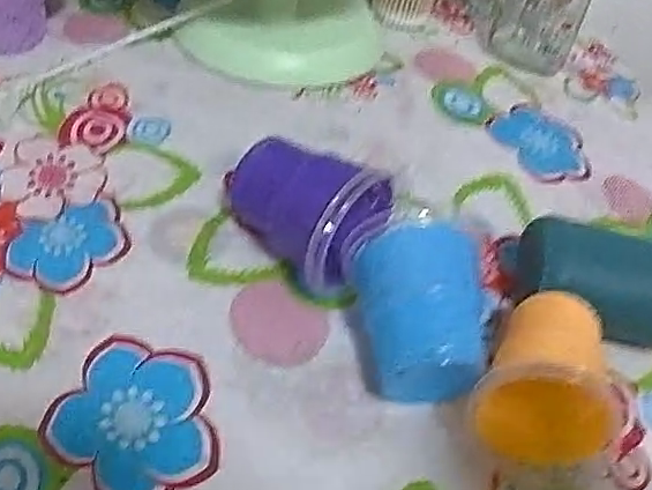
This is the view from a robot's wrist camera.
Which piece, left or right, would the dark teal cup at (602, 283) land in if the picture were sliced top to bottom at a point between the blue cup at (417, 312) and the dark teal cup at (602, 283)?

Right

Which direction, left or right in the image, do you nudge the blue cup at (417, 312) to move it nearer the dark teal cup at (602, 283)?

Right

